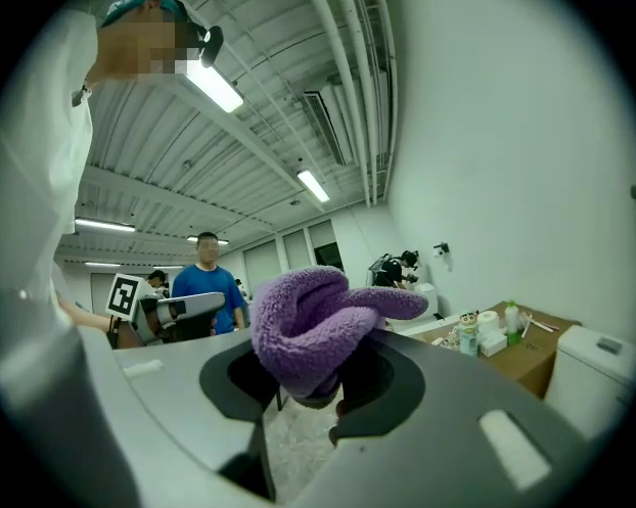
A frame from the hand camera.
The range from the camera to the surface at x=265, y=114 is 4.3 ft.
The distance of the surface at x=265, y=114 from the surface at x=267, y=272 is about 13.0 ft.
The surface at x=345, y=104 lies at roughly 3.7 ft from the camera.
The depth of the surface at x=267, y=272 is 14.9 ft.
From where the picture was taken, the surface at x=371, y=192 is about 10.6 ft away.
Measured from the camera, the surface at x=173, y=202 is 6.3 ft away.
The distance from the camera to the surface at x=243, y=308 is 3.9 ft.
